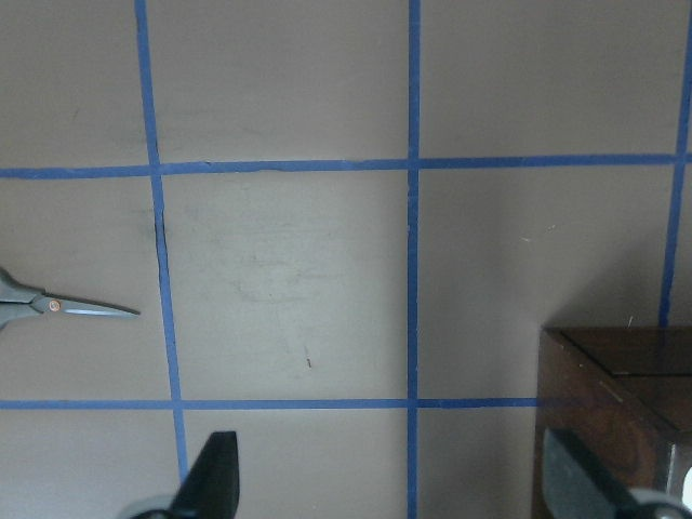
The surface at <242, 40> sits 44 centimetres from the camera.
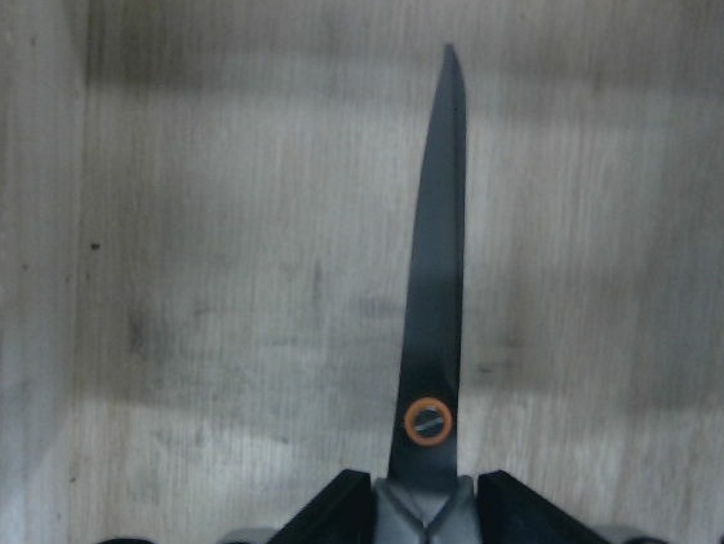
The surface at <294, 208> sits 17 centimetres from the camera.
